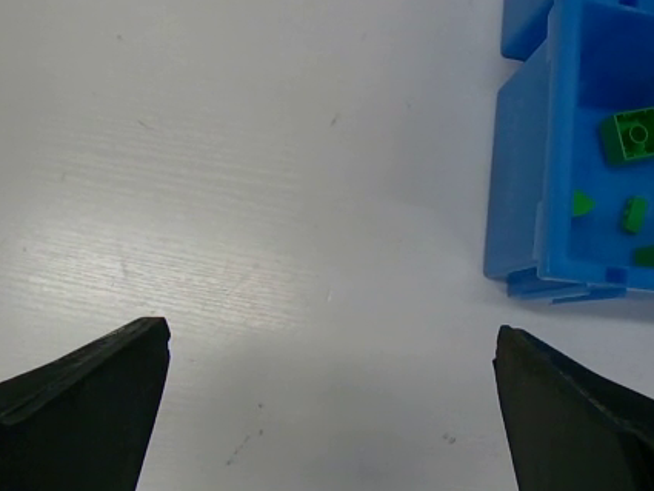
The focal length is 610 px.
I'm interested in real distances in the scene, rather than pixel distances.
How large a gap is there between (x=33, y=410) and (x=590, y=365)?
1.213 ft

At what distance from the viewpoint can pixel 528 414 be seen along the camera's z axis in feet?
0.388

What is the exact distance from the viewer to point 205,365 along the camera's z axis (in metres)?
0.356

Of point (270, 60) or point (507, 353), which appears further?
point (270, 60)

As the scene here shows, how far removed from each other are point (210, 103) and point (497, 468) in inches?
11.36

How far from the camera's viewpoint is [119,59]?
37.7cm

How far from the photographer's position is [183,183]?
1.215 feet

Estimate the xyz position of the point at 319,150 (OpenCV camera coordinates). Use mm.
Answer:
(-5, -60, 384)

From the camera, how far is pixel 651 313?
395mm

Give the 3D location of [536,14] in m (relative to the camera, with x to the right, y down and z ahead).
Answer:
(0.122, -0.134, 0.350)

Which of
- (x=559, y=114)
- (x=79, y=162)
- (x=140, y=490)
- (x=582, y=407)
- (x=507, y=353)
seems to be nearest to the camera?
(x=582, y=407)

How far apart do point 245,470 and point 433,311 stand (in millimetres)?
148

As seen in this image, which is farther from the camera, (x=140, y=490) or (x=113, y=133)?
(x=113, y=133)

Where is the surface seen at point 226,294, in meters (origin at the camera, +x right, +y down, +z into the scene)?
(-0.059, 0.030, 0.363)

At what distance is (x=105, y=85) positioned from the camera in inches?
14.70

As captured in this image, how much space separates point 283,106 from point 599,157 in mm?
215

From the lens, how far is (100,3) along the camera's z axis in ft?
1.249

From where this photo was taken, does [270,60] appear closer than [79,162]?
No

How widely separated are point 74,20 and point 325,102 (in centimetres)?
16.0

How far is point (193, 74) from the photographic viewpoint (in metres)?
0.381

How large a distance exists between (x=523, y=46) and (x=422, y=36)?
66 millimetres

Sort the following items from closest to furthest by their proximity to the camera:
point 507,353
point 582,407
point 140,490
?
1. point 582,407
2. point 507,353
3. point 140,490

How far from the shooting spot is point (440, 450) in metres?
0.365
